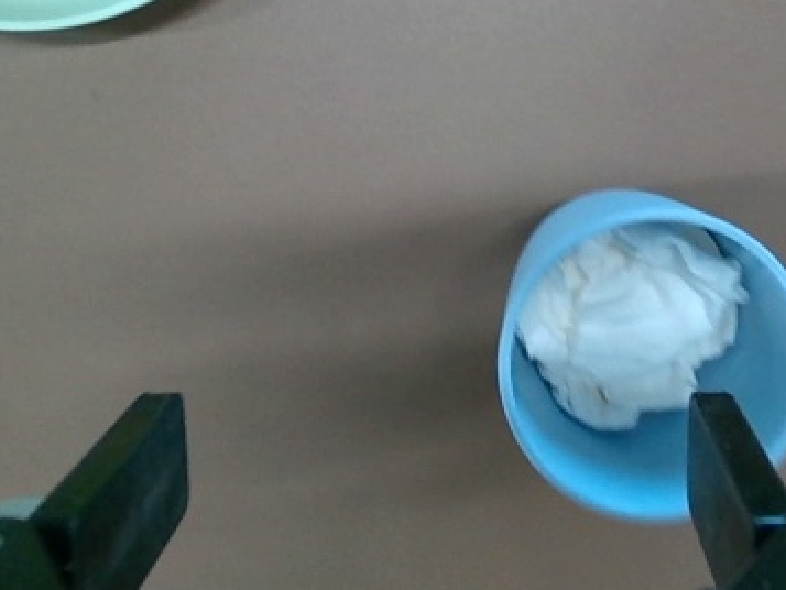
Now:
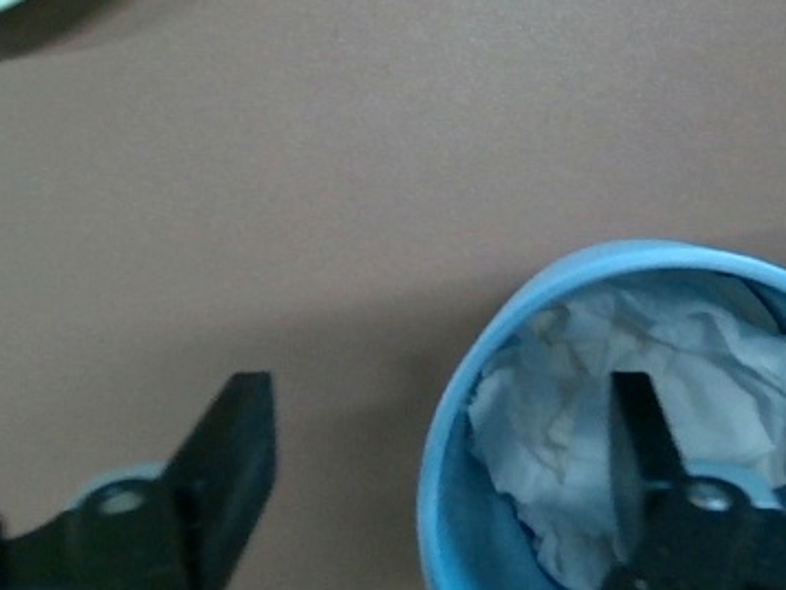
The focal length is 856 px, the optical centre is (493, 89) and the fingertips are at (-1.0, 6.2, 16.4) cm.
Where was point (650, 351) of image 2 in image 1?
[633, 266]
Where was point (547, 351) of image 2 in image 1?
[563, 267]
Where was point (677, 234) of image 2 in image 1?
[650, 182]
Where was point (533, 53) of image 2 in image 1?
[546, 42]
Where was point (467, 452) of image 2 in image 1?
[516, 335]
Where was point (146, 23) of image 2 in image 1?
[243, 10]
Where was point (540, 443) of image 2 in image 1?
[556, 326]
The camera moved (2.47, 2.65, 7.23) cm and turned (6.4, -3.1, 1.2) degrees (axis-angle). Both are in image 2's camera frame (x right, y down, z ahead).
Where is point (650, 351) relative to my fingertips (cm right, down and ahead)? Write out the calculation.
In image 1: (633, 266)
Lens distortion: small
With the camera's turn undone = (633, 266) rotated by (-6.4, 3.1, -1.2) degrees = (691, 367)
Shift in x = 691 − 650 = 41 px
Pixels from centre = 691 − 493 = 198 px
Depth = (focal length × move right − pixels from centre × move ahead) / shift = (856 × 2.47 − 198 × 7.23) / 41 = (2114.32 − 1431.54) / 41 = 682.78 / 41 = 16.7 cm
Right of the camera = (x − centre x) × depth / focal length = (650 − 493) × 16.7 / 856 = 3.1 cm
Down from the camera = (y − centre y) × depth / focal length = (351 − 89) × 16.7 / 856 = 5.1 cm
From the fingertips = (right, down, depth) − fingertips = (3.1, 5.1, 16.7) − (-1.0, 6.2, 16.4) = (4.1, -1.1, 0.3) cm
Between the fingers? maybe
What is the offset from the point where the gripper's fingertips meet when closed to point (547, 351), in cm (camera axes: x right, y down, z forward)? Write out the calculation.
In image 1: (563, 267)
Lens distortion: small
With the camera's turn undone = (563, 267) rotated by (-6.4, 3.1, -1.2) degrees = (618, 369)
Shift in x = 618 − 547 = 71 px
Pixels from centre = 618 − 493 = 125 px
Depth = (focal length × move right − pixels from centre × move ahead) / shift = (856 × 2.47 − 125 × 7.23) / 71 = (2114.32 − 903.75) / 71 = 1210.57 / 71 = 17.1 cm
Right of the camera = (x − centre x) × depth / focal length = (547 − 493) × 17.1 / 856 = 1.1 cm
Down from the camera = (y − centre y) × depth / focal length = (351 − 89) × 17.1 / 856 = 5.2 cm
From the fingertips = (right, down, depth) − fingertips = (1.1, 5.2, 17.1) − (-1.0, 6.2, 16.4) = (2.1, -1.0, 0.7) cm
Between the fingers? maybe
